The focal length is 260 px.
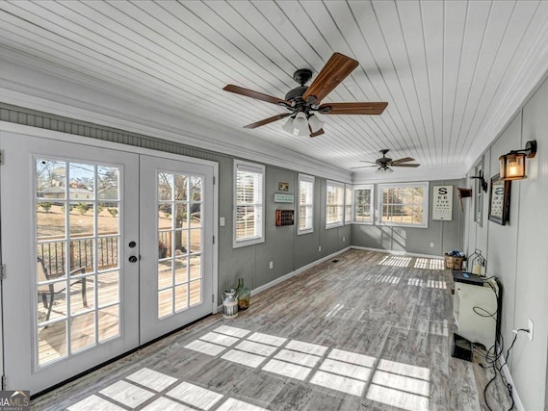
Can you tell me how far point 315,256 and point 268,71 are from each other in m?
5.04

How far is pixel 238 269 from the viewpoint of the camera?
160 inches

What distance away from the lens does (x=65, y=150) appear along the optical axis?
7.17ft

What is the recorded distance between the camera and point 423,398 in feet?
6.79

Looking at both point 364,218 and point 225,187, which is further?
point 364,218

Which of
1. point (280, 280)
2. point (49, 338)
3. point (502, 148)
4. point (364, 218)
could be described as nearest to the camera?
point (49, 338)

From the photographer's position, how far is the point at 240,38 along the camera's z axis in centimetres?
165

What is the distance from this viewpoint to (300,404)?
2.01 metres

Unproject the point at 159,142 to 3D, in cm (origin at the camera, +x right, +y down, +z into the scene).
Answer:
(-128, -70, 294)

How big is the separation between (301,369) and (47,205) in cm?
259

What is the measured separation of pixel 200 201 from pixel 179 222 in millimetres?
401

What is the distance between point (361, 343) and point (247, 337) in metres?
1.28

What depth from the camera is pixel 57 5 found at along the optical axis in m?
1.39

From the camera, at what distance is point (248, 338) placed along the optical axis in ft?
9.81

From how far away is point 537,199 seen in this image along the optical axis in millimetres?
1694

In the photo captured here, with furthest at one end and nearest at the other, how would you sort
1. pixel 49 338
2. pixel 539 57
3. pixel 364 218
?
pixel 364 218 → pixel 49 338 → pixel 539 57

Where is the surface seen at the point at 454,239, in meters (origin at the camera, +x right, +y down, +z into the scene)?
(4.86, 0.91, 7.02)

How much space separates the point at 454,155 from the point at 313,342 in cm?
498

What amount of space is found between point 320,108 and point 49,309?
107 inches

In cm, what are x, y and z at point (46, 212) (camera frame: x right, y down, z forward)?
(-180, 5, 210)

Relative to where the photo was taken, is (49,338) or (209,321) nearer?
(49,338)

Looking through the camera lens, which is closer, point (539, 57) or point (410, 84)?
point (539, 57)

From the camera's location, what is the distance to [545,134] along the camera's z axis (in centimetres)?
160
